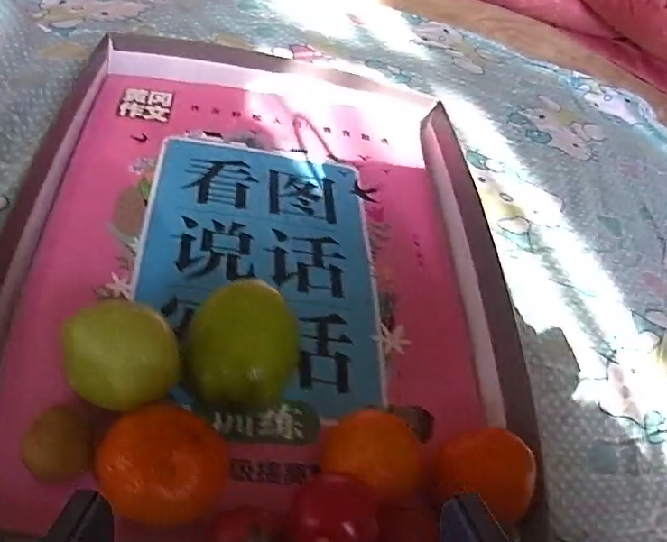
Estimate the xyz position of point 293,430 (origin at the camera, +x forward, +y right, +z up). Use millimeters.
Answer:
(211, -15, -62)

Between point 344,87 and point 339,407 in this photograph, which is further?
point 344,87

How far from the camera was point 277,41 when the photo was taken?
0.44 meters

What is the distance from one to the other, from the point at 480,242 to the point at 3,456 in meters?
0.25

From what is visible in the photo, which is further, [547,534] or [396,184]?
[396,184]

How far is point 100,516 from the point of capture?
95 millimetres

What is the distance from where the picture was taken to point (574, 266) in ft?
1.17

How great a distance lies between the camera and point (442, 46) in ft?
1.78

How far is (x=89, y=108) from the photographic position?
29.5cm

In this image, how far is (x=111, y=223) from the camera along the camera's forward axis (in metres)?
0.25

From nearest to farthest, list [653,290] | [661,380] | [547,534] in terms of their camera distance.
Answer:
[547,534]
[661,380]
[653,290]

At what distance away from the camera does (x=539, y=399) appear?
271 mm

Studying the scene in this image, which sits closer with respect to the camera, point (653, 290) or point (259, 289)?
point (259, 289)

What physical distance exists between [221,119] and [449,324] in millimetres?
178

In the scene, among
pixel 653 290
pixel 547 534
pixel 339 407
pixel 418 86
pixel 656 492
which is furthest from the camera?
pixel 418 86

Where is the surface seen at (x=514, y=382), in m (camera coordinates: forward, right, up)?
(0.236, 0.082, -0.048)

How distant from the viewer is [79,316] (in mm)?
174

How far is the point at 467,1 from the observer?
27.14 inches

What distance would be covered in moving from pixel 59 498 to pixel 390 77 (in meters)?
0.41

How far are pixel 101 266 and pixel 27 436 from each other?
0.302 feet

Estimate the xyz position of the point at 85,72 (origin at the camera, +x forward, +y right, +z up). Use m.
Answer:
(0.281, -0.136, 0.117)

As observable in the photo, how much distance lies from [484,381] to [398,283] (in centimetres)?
6.5

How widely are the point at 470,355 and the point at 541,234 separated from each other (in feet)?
0.47
